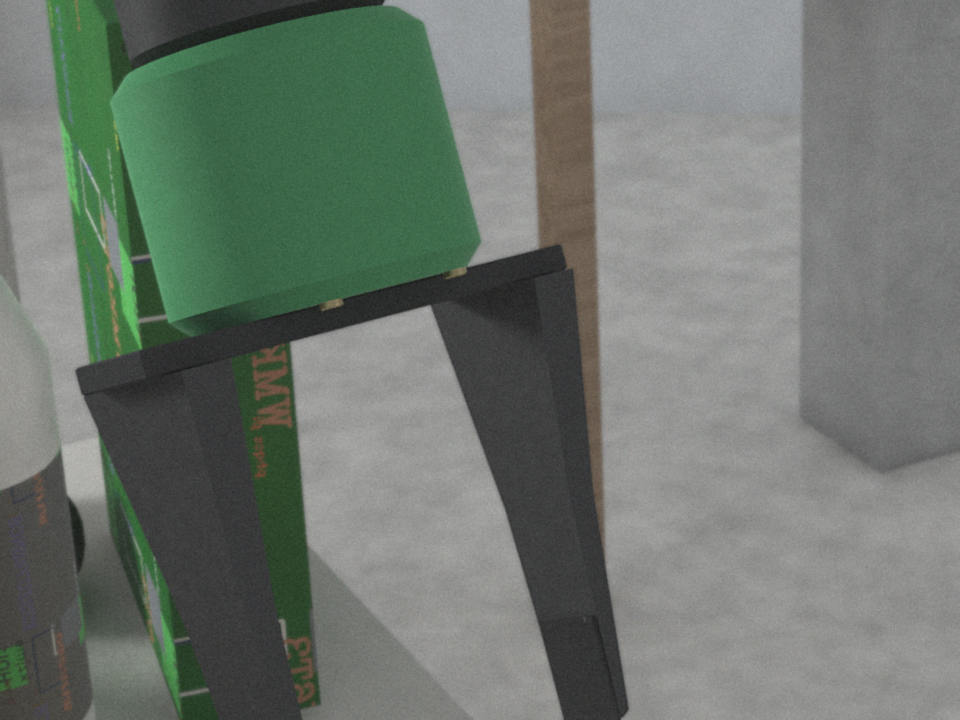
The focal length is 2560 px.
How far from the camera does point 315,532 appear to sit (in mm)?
2748

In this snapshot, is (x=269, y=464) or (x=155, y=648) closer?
(x=269, y=464)

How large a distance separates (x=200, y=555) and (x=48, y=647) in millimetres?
461

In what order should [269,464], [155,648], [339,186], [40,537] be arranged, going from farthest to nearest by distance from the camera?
1. [155,648]
2. [269,464]
3. [40,537]
4. [339,186]

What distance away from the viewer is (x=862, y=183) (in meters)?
2.705

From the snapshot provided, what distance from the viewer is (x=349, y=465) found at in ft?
9.475

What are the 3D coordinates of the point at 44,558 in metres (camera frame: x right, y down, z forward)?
(-0.160, 0.073, 0.938)

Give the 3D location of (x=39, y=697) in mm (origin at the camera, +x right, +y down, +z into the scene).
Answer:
(-164, 126, 954)

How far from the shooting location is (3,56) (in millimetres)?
4064

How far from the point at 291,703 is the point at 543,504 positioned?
0.289 ft

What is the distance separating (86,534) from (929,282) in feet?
5.536

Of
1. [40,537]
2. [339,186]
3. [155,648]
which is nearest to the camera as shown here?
[339,186]

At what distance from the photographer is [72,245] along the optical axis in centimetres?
353.5

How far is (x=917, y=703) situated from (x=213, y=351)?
6.453ft

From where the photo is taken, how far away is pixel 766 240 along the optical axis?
3437 millimetres

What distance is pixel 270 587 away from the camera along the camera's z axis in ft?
1.660

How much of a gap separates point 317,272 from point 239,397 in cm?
48.6

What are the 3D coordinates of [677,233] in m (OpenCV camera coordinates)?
(0.268, -0.172, 3.474)

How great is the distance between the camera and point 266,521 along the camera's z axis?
1012 mm

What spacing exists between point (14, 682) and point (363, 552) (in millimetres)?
1760

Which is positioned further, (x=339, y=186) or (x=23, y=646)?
(x=23, y=646)

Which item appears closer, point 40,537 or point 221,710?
point 221,710

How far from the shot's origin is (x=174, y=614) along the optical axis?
40.02 inches
